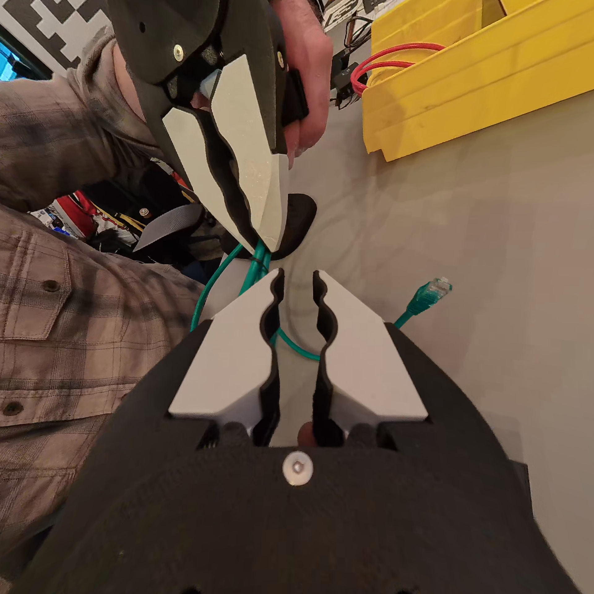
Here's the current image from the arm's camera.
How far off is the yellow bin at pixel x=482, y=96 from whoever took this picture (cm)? 26.8 cm
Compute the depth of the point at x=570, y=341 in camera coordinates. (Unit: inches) 6.8 in
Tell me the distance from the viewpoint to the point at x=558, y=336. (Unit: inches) 7.0 in
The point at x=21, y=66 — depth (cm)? 248.9 cm
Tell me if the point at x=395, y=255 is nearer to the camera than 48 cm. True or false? true
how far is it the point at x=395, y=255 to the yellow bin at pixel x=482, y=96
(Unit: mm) 191 mm
